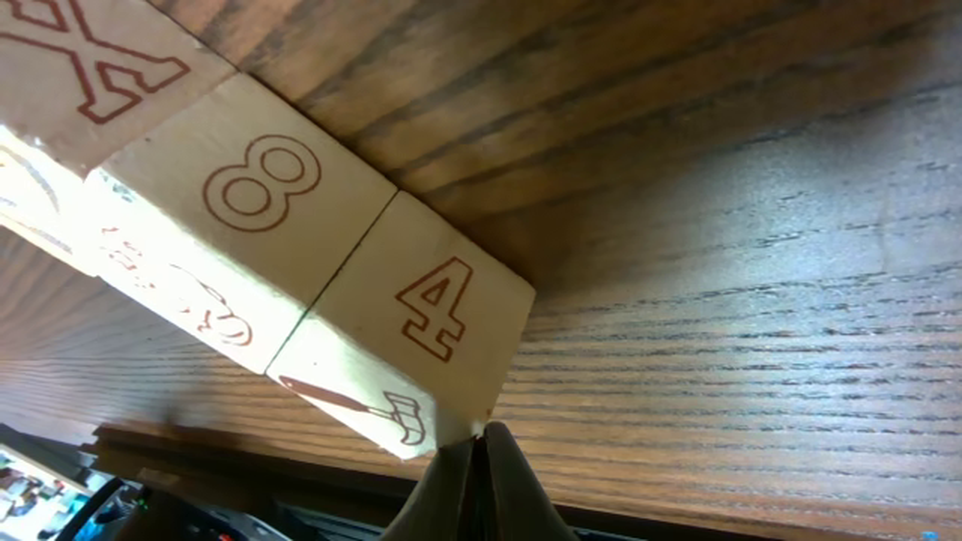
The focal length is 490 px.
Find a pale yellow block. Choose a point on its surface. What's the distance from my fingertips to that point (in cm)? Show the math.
Where the fingertips would meet: at (475, 447), depth ≈ 9.5 cm
Pale yellow block: at (406, 337), depth ≈ 7.4 cm
Forward = object depth − fingertip depth = 7.4 − 9.5 = -2.1 cm
Right of the fingertips ≈ -1.1 cm
Down from the fingertips ≈ -2.4 cm
Distance = √(forward² + right² + down²) = √((-2.1)² + (-1.1)² + (-2.4)²) = 3.4 cm
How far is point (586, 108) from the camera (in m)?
0.063
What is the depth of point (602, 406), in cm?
11.1
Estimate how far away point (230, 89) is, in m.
0.076
